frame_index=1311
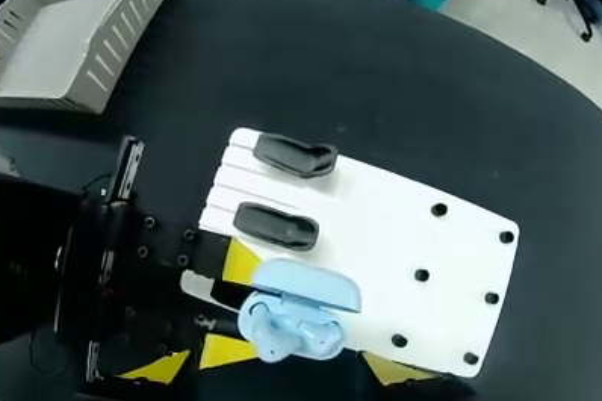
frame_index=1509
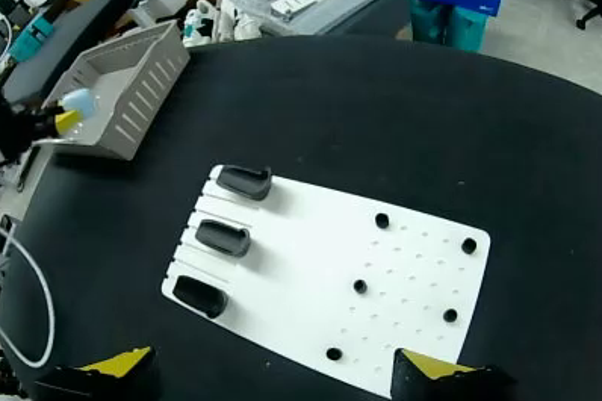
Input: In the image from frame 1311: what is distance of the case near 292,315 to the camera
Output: 0.133 meters
